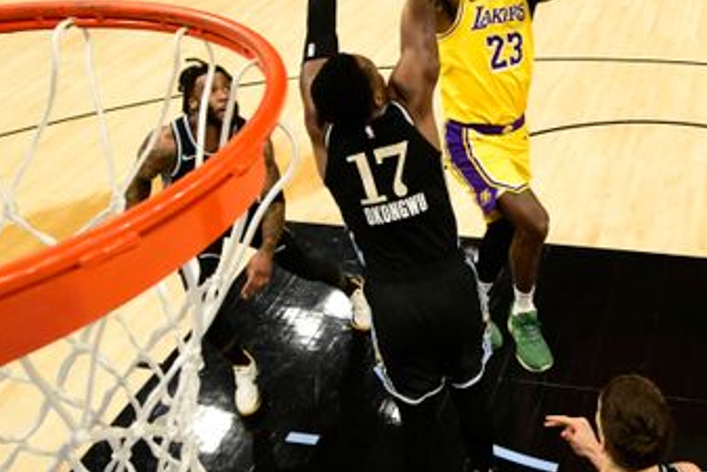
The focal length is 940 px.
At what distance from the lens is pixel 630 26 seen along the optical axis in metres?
7.45

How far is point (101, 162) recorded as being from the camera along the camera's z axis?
20.7 ft

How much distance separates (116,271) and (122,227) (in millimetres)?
87

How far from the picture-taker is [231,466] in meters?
3.96

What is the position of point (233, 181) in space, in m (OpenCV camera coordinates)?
(-0.25, -0.12, 2.16)

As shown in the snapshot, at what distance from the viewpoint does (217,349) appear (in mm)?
4330

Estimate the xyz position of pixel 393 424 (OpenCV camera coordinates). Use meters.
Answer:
(0.18, 0.78, 4.01)

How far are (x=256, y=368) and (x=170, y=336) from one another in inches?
17.4

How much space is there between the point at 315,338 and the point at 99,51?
4275mm

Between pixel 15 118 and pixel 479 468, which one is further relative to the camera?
pixel 15 118

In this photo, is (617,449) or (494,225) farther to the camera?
(494,225)

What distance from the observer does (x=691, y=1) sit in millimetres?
7840

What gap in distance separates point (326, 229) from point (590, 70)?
2.65 metres

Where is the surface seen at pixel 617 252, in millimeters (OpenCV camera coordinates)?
(1368, 93, 4765)

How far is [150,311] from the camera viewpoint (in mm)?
4786

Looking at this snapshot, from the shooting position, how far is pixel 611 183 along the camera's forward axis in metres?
5.40

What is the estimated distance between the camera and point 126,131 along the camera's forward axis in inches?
262

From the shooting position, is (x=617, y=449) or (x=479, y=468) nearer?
(x=617, y=449)

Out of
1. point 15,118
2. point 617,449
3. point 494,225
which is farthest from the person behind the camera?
point 15,118

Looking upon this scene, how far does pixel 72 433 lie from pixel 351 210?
3.39 ft

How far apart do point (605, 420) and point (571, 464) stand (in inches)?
67.6

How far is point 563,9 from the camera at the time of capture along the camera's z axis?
25.9 feet

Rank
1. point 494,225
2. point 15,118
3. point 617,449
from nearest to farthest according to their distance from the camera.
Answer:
point 617,449 → point 494,225 → point 15,118
